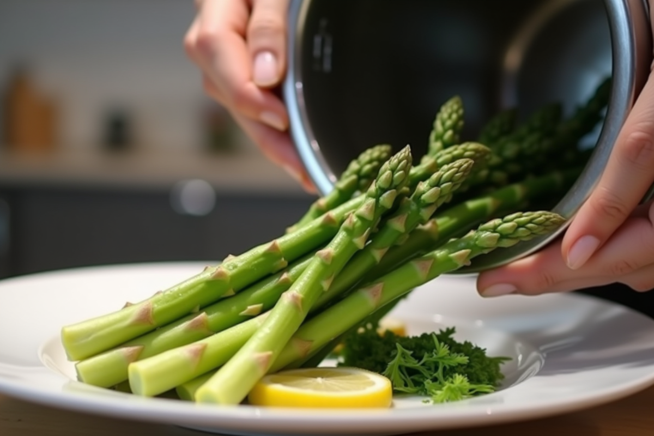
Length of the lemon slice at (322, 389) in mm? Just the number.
51
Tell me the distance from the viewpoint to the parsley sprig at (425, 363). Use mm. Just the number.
509
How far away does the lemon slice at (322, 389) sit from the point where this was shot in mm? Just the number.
468
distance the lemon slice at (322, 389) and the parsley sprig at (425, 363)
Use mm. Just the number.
58
